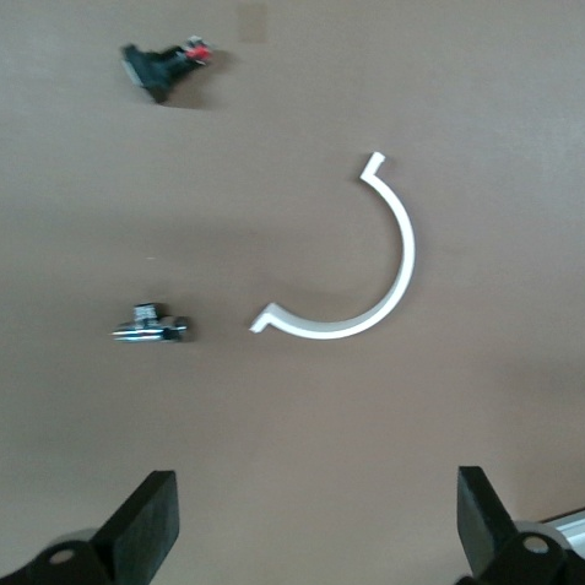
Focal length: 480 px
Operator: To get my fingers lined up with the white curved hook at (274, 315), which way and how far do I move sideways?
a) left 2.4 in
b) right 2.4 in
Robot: a) left 2.4 in
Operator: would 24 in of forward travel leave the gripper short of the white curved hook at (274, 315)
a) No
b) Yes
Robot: a) No
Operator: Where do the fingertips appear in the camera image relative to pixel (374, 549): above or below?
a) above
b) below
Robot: a) above
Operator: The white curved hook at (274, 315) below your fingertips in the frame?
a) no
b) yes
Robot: a) no
